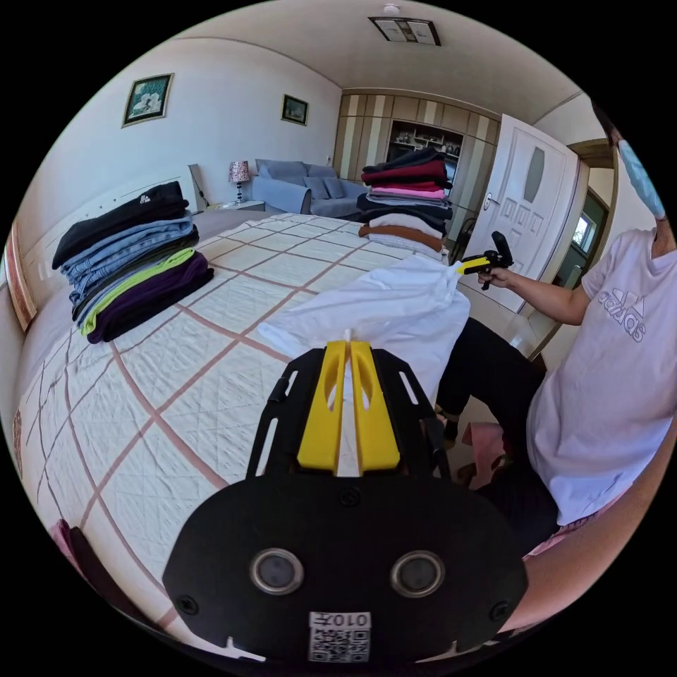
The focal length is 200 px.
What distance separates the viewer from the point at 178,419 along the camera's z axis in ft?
0.658

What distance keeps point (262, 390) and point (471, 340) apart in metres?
0.533

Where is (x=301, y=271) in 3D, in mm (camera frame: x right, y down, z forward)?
(-107, -200, 508)

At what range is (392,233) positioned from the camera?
731 millimetres

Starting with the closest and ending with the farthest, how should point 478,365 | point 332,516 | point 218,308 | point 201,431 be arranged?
1. point 332,516
2. point 201,431
3. point 218,308
4. point 478,365

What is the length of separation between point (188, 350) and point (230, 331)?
8.4 centimetres

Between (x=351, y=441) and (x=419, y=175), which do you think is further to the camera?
(x=419, y=175)

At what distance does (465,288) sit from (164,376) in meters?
2.575

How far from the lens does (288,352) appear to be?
304 millimetres

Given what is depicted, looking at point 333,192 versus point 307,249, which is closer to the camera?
point 307,249

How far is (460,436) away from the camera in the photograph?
2.599ft

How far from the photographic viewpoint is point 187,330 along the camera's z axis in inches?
12.46

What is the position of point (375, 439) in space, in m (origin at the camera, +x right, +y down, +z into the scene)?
(0.013, 0.035, 0.068)

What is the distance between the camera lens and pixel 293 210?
176.0 centimetres

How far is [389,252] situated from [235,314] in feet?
1.948

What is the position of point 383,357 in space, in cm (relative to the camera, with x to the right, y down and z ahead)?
(2.3, 0.7, 10.7)

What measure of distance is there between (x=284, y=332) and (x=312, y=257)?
37.4cm

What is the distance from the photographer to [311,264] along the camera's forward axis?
1.788ft

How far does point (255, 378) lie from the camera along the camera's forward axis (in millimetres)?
265

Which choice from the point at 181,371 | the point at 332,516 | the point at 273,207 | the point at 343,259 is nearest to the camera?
the point at 332,516

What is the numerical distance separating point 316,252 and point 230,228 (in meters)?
0.622

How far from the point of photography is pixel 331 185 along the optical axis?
8.515 feet

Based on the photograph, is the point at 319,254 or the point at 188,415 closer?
the point at 188,415
